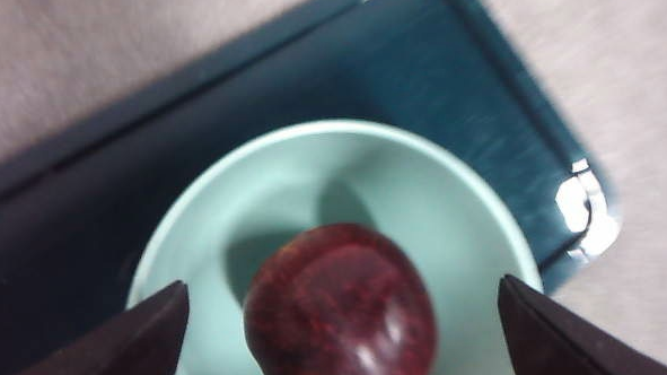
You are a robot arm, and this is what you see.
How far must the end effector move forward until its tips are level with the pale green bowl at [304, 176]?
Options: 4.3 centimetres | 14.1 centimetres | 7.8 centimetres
7.8 centimetres
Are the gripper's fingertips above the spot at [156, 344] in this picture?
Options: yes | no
yes
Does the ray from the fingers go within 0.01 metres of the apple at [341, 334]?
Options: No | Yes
No
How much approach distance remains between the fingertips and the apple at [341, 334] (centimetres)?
1.4 centimetres
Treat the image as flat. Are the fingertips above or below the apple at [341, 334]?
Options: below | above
above
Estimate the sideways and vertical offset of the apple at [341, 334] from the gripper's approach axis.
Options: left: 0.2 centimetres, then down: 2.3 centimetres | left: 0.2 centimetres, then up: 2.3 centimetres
left: 0.2 centimetres, then down: 2.3 centimetres
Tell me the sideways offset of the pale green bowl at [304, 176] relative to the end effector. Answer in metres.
left: 0.017 metres
